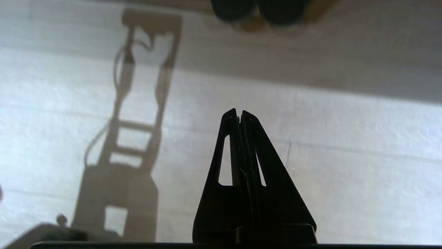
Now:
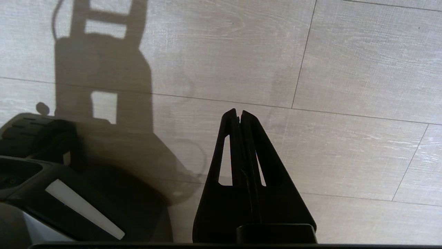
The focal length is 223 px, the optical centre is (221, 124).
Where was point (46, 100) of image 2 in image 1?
[66, 212]
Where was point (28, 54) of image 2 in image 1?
[61, 176]
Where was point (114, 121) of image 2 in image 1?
[121, 234]
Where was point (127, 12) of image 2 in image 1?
[144, 149]
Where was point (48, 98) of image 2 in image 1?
[68, 211]
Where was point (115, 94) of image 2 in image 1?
[125, 210]
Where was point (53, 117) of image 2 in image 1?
[69, 226]
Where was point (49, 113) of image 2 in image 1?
[67, 223]
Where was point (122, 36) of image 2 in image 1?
[138, 166]
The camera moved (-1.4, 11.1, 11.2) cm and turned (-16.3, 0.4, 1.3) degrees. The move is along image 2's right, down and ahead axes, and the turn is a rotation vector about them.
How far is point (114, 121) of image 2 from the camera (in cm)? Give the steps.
Same point in image 1: (121, 234)
Lens distortion: small
Corrected for the turn = (121, 234) rotated by (16.3, -0.4, -1.3) degrees = (130, 165)
Disparity in y = 165 - 121 = 44 px
Pixels from centre = 165 - 124 = 41 px
Depth = (focal length * move down - pixels from centre * move ahead) / disparity = (223 * 11.1 - 41 * 11.2) / 44 = (2475.3 - 459.2) / 44 = 2016.1 / 44 = 45.8 cm
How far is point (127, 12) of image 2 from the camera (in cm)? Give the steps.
Same point in image 1: (144, 149)
Lens distortion: small
Corrected for the turn = (144, 149) rotated by (16.3, -0.4, -1.3) degrees = (142, 87)
Disparity in y = 87 - 12 = 75 px
Pixels from centre = 87 - 124 = -37 px
Depth = (focal length * move down - pixels from centre * move ahead) / disparity = (223 * 11.1 - (-37) * 11.2) / 75 = (2475.3 - (-414.4)) / 75 = 2889.7 / 75 = 38.5 cm
